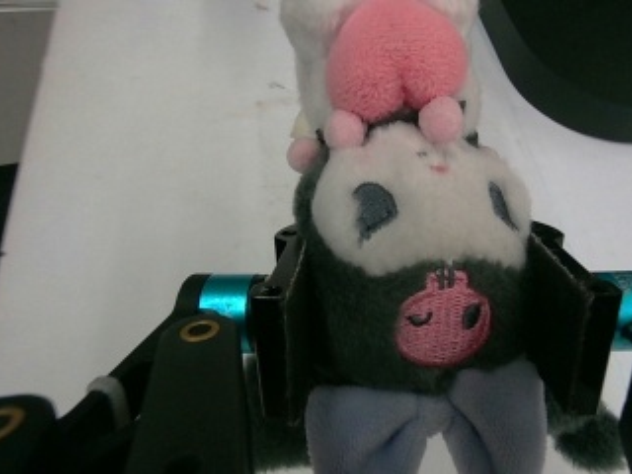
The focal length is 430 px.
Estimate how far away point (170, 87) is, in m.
0.276
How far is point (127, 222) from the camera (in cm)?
23.4
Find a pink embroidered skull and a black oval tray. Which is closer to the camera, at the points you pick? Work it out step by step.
Pink embroidered skull: at (443, 330), depth ≈ 6.5 cm
Black oval tray: at (627, 66), depth ≈ 29.0 cm
Depths: 6.5 < 29.0
Answer: pink embroidered skull
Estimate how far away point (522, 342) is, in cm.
7.4
